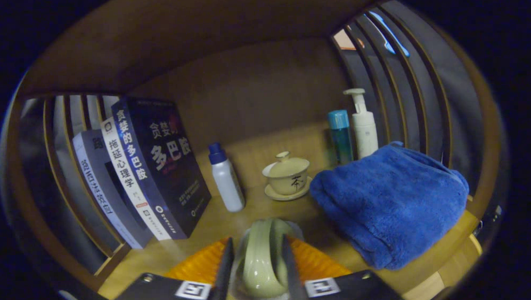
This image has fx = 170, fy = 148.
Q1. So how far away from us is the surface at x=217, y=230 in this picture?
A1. The surface at x=217, y=230 sits about 24.5 centimeters away.

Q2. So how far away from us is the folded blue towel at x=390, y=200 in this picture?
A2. The folded blue towel at x=390, y=200 sits about 13.5 centimeters away.

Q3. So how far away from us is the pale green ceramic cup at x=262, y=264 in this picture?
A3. The pale green ceramic cup at x=262, y=264 sits about 10.4 centimeters away.

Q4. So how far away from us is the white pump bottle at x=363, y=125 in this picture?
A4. The white pump bottle at x=363, y=125 sits about 29.2 centimeters away.

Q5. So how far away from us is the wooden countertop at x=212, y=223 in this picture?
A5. The wooden countertop at x=212, y=223 sits about 26.8 centimeters away.

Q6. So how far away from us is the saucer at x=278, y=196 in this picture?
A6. The saucer at x=278, y=196 sits about 28.8 centimeters away.

